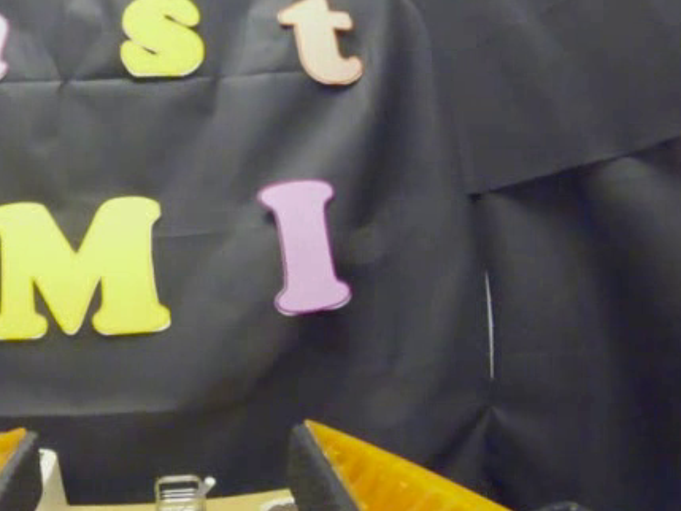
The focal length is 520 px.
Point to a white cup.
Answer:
(53, 507)

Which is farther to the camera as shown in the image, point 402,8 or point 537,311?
point 402,8

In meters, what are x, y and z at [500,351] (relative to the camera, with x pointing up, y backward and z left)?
(-0.244, -1.139, -0.379)

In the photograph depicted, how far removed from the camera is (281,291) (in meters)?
0.99

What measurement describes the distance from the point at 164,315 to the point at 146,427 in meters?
0.24

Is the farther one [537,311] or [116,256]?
[537,311]

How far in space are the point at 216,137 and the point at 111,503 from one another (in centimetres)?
86.2

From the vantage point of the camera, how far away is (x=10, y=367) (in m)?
0.78

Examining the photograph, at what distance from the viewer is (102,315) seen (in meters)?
0.86

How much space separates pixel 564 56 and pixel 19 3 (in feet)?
4.09

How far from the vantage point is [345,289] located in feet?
3.39

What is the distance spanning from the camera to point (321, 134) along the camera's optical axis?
110.3 cm

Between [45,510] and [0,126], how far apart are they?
856mm

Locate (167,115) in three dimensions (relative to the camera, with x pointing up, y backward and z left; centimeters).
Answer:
(33.7, -100.0, 34.6)

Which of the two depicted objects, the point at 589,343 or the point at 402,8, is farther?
the point at 402,8

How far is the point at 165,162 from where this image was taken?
38.61 inches

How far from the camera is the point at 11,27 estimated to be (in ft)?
3.01

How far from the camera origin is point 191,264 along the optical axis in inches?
37.11
